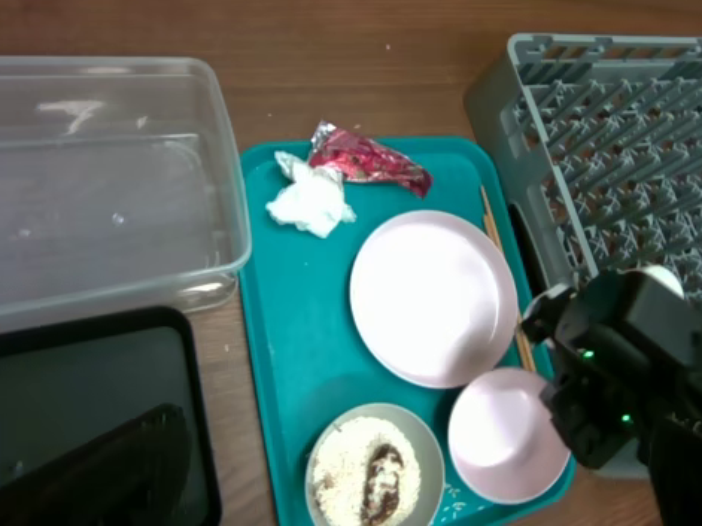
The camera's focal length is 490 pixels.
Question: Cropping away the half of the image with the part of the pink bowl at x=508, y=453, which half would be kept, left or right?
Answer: left

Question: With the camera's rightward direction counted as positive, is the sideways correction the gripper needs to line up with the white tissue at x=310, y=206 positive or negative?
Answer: negative

